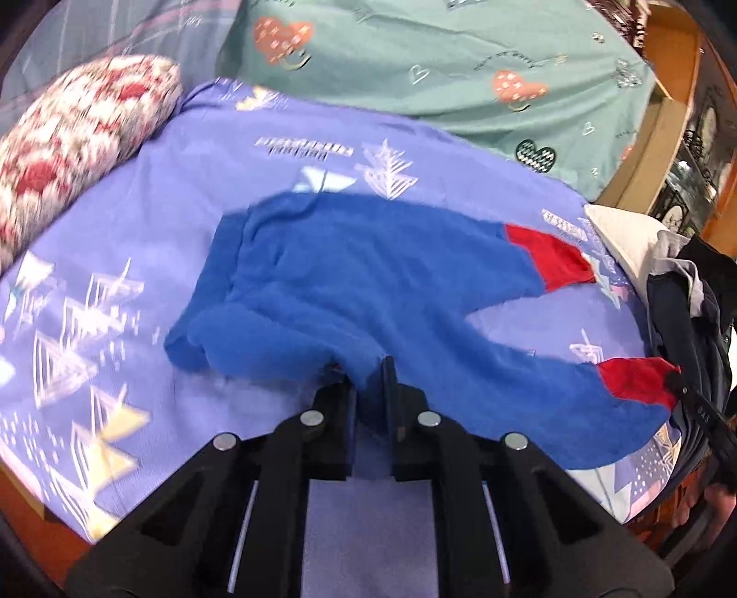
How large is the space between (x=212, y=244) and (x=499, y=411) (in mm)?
299

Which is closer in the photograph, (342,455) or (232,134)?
(342,455)

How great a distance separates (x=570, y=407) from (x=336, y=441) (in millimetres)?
265

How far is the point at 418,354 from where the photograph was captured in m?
0.222

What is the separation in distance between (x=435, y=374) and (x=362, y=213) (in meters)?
0.222

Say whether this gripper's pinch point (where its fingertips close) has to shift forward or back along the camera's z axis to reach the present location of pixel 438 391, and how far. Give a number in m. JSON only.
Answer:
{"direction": "forward", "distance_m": 0.071}

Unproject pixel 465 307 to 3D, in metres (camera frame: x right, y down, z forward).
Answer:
(0.103, 0.017, 0.289)

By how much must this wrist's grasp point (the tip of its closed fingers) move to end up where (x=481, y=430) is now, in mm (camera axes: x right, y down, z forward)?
(84, 68, 51)

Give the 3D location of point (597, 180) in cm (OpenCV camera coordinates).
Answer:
(78.8, -38.6, 68.1)

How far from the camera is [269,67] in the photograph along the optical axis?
1.645 feet

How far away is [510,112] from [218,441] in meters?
0.835

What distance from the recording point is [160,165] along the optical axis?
34.4 cm

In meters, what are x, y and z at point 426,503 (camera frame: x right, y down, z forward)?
(0.035, 0.129, 0.135)

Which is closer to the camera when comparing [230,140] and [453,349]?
[453,349]

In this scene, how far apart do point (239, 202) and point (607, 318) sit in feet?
2.028

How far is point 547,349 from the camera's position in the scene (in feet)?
0.931

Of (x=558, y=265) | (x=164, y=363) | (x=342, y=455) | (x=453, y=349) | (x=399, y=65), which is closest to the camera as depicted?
(x=342, y=455)

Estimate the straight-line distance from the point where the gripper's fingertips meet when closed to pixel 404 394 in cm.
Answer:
4.2

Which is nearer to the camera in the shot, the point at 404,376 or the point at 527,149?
the point at 404,376

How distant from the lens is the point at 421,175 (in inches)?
18.90

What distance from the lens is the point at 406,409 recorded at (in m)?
0.083

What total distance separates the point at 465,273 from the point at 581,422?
218 millimetres

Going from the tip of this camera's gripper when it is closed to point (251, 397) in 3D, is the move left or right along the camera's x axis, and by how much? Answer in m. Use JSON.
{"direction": "left", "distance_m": 0.078}

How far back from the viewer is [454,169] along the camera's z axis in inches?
20.75

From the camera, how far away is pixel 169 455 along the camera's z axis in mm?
119

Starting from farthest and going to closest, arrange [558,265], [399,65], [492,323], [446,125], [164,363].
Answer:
[446,125], [399,65], [558,265], [492,323], [164,363]

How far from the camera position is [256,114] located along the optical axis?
1.576ft
